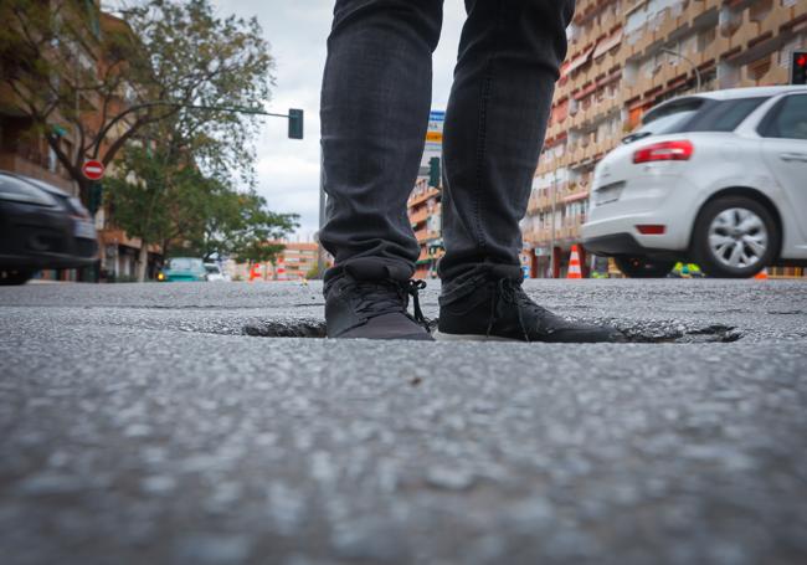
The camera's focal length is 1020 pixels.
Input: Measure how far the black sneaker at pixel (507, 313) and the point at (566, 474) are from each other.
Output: About 0.30m.
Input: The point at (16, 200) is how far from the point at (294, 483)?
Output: About 1.13m.
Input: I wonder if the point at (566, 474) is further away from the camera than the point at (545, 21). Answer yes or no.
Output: No.
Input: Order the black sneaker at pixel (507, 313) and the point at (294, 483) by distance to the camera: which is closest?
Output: The point at (294, 483).
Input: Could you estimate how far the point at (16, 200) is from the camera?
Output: About 2.07m.
